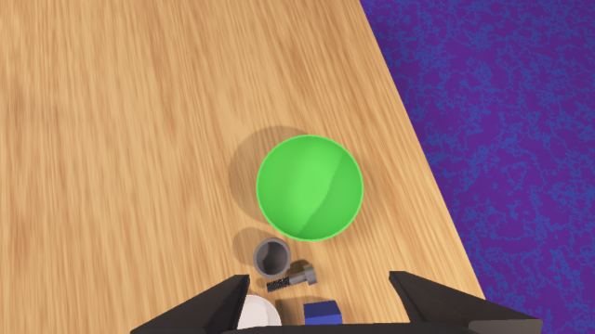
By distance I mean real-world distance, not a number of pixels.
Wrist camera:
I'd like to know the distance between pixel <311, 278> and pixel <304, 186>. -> 151 mm
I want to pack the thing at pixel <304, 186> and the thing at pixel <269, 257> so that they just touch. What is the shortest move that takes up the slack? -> 13 mm
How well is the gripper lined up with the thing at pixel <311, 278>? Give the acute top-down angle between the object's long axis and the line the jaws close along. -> 15 degrees
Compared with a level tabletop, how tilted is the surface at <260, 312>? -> 2 degrees
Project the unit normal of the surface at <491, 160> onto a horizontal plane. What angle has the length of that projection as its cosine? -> 90 degrees
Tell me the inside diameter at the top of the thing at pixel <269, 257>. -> 48 mm
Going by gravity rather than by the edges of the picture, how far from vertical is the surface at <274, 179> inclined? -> 45 degrees
